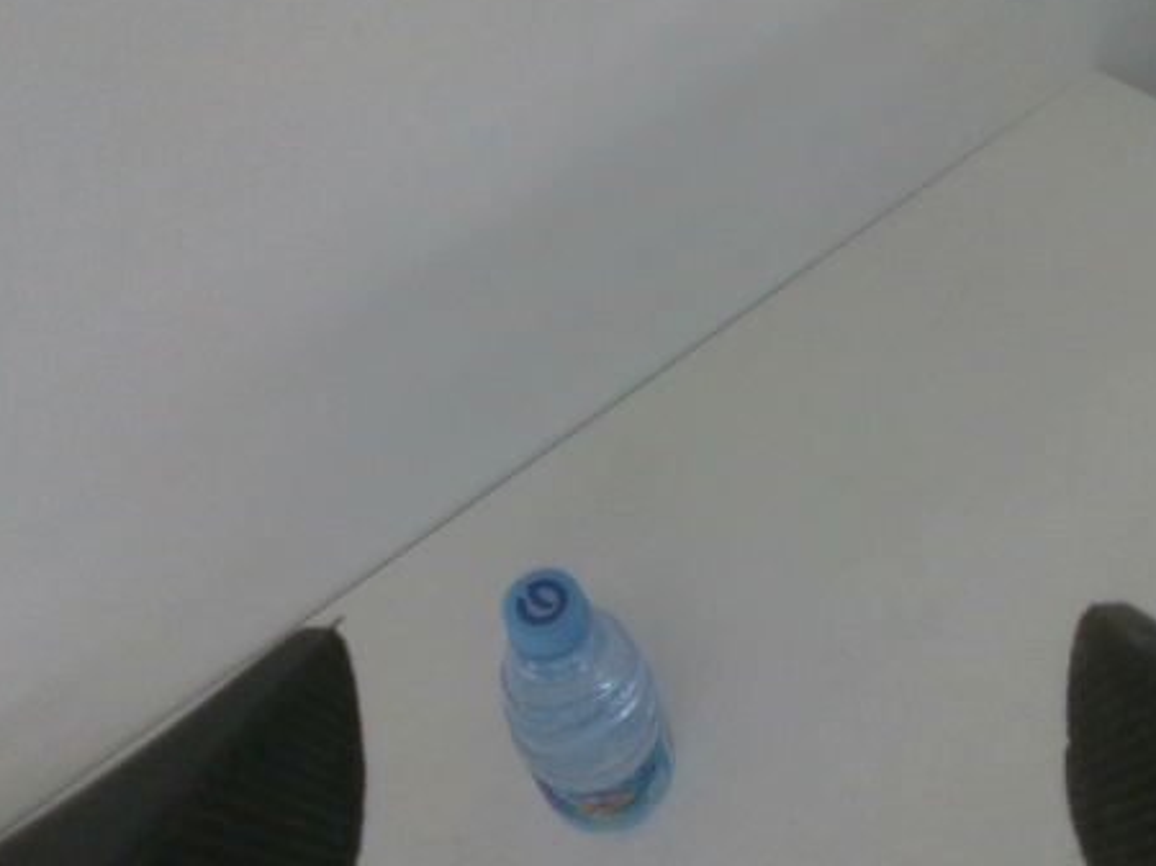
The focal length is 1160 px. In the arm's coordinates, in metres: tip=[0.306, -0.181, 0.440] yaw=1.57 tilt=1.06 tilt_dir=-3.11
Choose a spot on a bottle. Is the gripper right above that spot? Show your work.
Bottle: pixel (581, 695)
Spot straight below the gripper: below the image
Offset right in the image ≈ -0.067 m
Offset up in the image ≈ 0.150 m
Image right, in the arm's axes = (cos(yaw), sin(yaw)) = (cos(1.57), sin(1.57)) = (0.001, 1.000)
Image up, in the arm's axes = (-sin(yaw), cos(yaw)) = (-1.000, 0.001)
Move = offset right × image right + offset up × image up = -0.067 × (0.001, 1.000) + 0.150 × (-1.000, 0.001) = (-0.150, -0.067) m
New position = tip + move = (0.306, -0.181) + (-0.150, -0.067) = (0.156, -0.248) m
Distance to move = √((-0.150)² + (-0.067)²) = 0.164 m
Lined up (within 0.02 m)? 0.164 ≥ 0.02, so no
